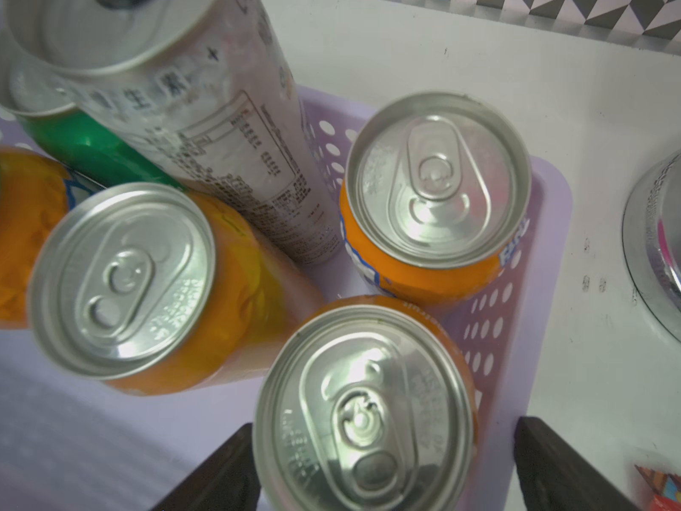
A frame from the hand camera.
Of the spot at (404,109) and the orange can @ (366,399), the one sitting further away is the spot at (404,109).
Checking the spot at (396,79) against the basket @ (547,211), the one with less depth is the basket @ (547,211).
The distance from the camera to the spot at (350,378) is 0.074 m.
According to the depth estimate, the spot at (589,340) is 0.168 m from the camera.
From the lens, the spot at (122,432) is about 0.198 m away.
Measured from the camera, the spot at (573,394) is 0.160 m away.
